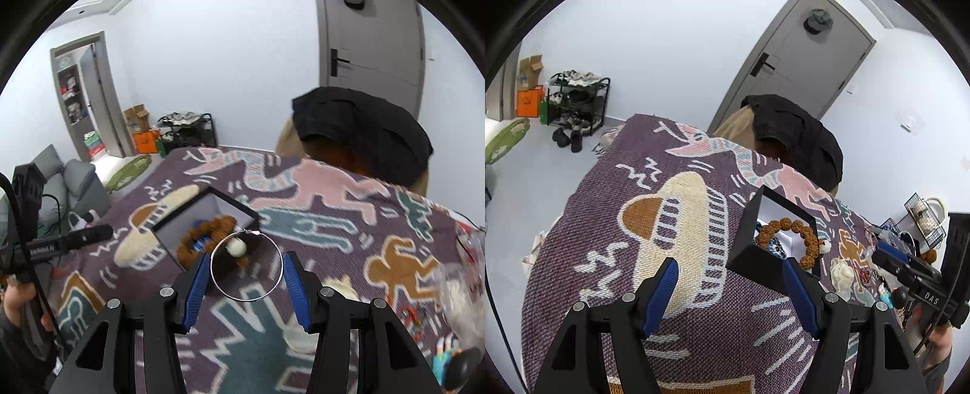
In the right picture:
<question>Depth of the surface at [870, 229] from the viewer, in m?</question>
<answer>0.581</answer>
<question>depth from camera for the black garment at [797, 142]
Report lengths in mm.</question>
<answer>608</answer>
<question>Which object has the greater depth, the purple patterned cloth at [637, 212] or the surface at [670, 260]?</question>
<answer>purple patterned cloth at [637, 212]</answer>
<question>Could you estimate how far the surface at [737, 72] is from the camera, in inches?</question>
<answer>47.4</answer>
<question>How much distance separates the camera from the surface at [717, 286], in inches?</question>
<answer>7.7</answer>
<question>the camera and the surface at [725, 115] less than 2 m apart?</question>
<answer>yes</answer>
